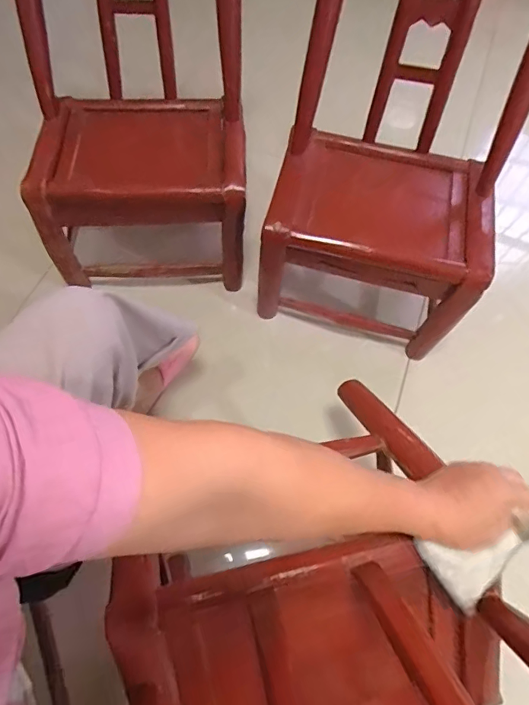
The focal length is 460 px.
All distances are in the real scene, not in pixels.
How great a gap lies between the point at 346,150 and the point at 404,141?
0.100 metres

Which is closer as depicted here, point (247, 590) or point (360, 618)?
point (247, 590)

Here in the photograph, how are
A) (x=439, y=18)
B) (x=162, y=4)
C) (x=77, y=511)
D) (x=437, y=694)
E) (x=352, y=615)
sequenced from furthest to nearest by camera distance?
(x=162, y=4)
(x=439, y=18)
(x=352, y=615)
(x=437, y=694)
(x=77, y=511)

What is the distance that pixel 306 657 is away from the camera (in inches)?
19.60

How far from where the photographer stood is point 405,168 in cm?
80.9

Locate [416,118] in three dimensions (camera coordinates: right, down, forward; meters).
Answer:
(0.258, -0.400, 0.755)

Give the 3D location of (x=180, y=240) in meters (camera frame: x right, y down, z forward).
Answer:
(-0.213, -0.289, 1.145)

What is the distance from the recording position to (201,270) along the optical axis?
37.93 inches

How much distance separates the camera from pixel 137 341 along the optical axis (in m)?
0.664

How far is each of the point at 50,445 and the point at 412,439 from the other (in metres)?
0.469

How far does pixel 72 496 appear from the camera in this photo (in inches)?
8.50

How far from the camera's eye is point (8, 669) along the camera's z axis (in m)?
0.274

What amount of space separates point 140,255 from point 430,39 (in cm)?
79.4

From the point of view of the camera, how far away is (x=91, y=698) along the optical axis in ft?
2.371

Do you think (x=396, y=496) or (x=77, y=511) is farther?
(x=396, y=496)

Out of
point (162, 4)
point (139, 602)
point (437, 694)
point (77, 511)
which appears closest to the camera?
point (77, 511)

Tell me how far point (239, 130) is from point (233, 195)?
0.128m

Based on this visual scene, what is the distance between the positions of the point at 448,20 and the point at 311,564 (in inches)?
29.89

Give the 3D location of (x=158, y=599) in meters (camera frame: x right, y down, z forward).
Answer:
(-0.097, 0.219, 0.445)

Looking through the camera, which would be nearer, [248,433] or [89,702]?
[248,433]

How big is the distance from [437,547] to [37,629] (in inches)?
23.94

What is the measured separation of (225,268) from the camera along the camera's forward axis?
0.962m

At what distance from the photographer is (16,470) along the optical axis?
7.89 inches
